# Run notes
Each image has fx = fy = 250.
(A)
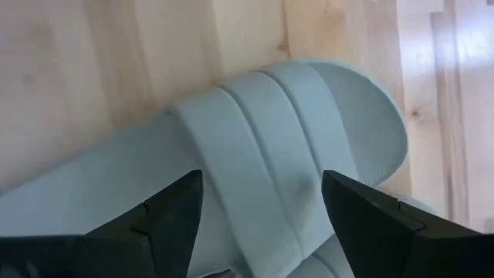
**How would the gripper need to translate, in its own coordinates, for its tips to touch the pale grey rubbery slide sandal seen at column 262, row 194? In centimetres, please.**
0.4 cm to the left, 0.3 cm down and 0.6 cm back

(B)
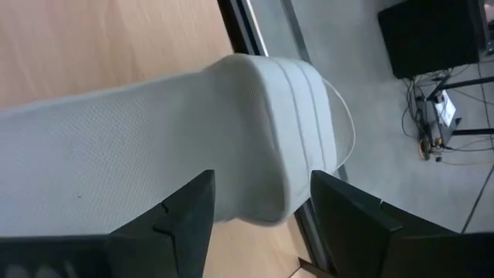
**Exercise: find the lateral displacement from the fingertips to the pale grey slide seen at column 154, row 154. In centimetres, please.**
6.0 cm to the left

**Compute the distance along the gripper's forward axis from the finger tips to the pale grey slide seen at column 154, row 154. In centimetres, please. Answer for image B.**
2.8 cm

